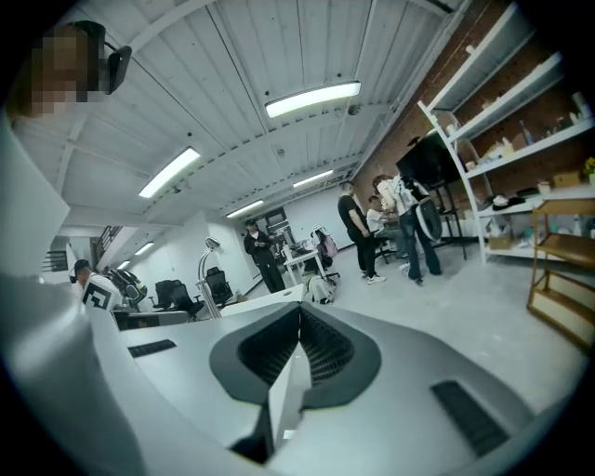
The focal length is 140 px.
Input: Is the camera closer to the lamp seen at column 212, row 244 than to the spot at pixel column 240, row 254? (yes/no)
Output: yes
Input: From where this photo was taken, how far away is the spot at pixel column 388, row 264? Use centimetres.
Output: 230.0 cm
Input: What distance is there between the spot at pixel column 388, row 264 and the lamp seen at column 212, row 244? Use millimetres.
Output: 2698 mm
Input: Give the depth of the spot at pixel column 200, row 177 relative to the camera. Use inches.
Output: 84.5 in
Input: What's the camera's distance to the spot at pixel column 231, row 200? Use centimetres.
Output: 392.1 cm
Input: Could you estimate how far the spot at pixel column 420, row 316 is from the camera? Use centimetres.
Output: 92.8 cm
